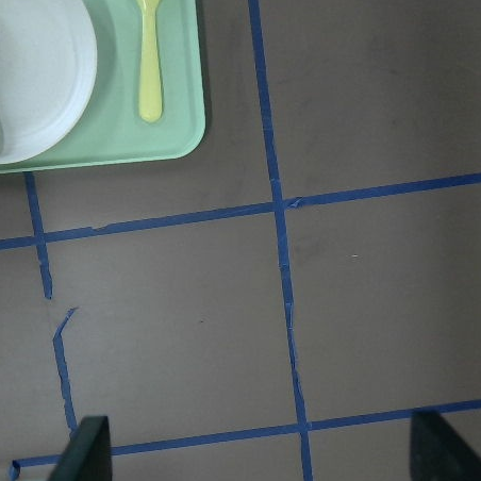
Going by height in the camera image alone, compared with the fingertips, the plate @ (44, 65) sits higher.
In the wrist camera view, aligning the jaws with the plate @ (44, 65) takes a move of 186 mm to the left and 200 mm up.
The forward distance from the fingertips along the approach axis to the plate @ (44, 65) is 338 mm.
